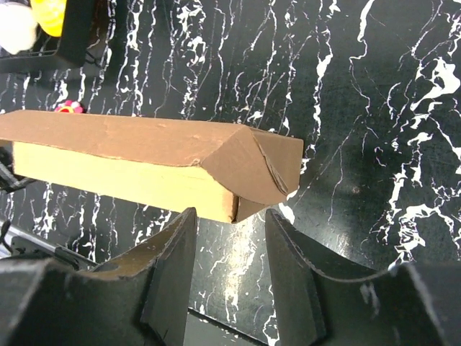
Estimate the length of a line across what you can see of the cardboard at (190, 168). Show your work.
Real span ≈ 30.0 cm
Opposite edges: (13, 154), (298, 178)
Apparent span = √((298 − 13)² + (178 − 154)²) = 286 px
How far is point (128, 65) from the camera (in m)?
0.47
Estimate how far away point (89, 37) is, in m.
0.51
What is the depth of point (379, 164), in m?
0.31
